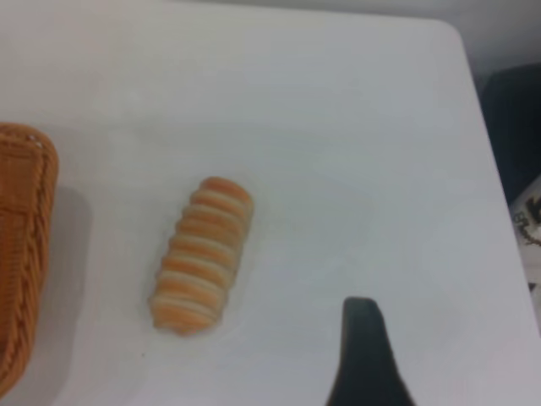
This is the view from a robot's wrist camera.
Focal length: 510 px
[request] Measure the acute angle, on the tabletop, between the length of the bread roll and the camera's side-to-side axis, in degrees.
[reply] 77
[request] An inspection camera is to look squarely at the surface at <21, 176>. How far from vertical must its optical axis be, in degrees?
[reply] 65
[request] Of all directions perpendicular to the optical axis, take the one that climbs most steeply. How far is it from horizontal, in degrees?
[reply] 29
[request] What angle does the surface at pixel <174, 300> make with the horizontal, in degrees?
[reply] 15
